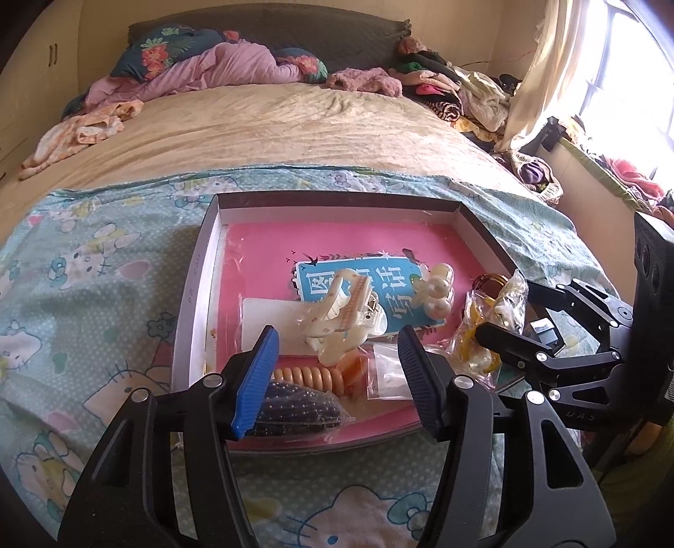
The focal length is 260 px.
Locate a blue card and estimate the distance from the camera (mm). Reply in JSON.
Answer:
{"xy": [398, 303], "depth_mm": 216}

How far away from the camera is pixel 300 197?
0.262m

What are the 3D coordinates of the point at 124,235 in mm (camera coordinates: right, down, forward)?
(-234, -37, 215)

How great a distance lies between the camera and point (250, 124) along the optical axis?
514 mm

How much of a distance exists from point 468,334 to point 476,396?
0.116 metres

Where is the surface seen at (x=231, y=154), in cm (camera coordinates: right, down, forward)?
(-17.9, -19.5, 38.4)

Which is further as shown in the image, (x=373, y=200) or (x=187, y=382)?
(x=373, y=200)

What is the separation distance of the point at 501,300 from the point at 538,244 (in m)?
0.316

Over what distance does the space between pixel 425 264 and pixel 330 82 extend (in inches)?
48.25

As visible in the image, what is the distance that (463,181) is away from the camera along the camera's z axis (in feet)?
1.463

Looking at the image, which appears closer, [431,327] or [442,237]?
[431,327]

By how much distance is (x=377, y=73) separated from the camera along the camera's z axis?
1.202 meters

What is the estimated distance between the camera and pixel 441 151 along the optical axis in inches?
23.64

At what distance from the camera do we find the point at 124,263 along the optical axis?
0.190 meters

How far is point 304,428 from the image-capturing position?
10.9 centimetres

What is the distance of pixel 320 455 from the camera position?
128 millimetres

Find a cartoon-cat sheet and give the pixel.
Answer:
(84, 270)

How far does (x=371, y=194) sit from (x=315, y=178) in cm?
10.3
